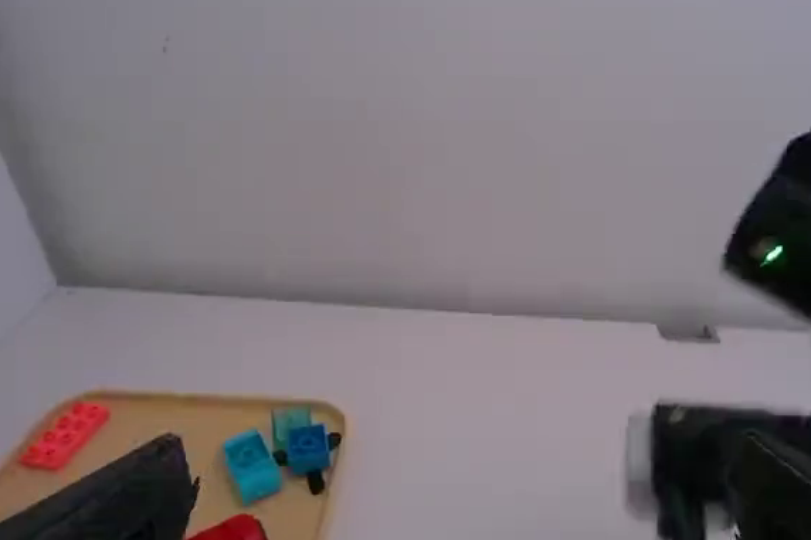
The axial distance from the jaws to the small green light at 770,254 is 11 centimetres.
The left/right gap between the gripper fingers and the small green light at 770,254 measures 11 centimetres right.
